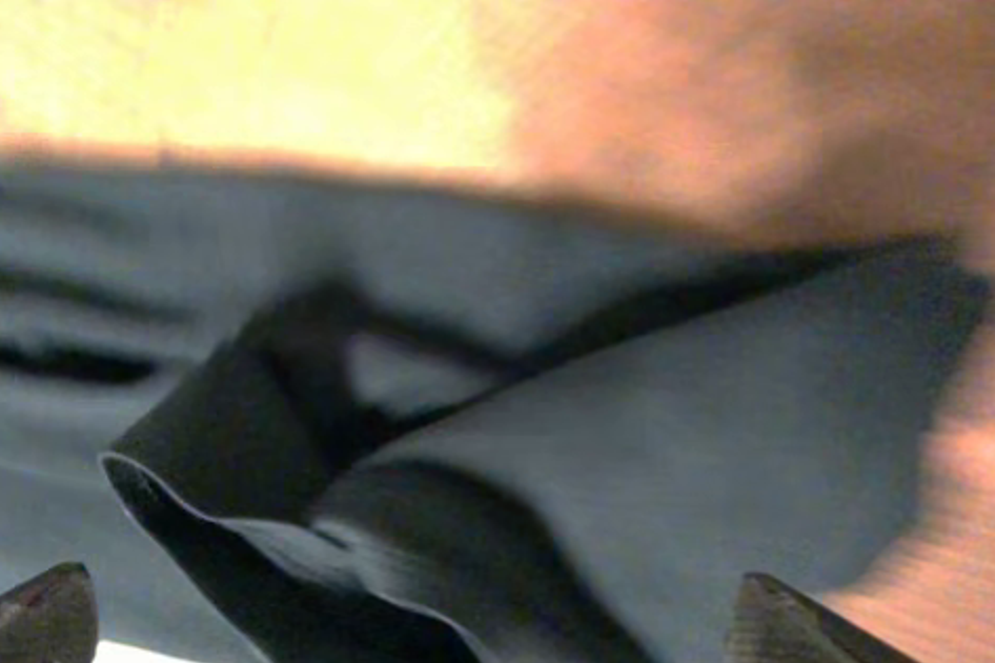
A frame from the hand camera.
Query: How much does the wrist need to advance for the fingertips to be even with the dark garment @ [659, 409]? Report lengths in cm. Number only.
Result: 8.8
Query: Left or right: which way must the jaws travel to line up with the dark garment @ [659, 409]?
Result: right
